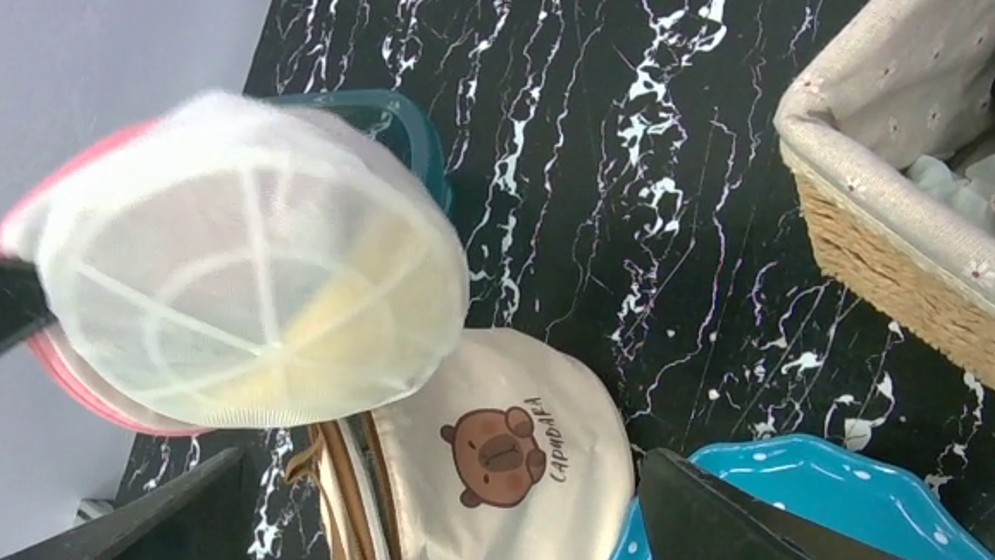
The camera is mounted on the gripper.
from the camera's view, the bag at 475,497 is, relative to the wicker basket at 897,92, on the left.
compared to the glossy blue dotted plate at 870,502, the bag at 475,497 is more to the left in this shot.
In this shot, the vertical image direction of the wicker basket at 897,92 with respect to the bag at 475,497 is up.
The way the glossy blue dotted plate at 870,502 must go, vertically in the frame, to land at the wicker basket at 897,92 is up.
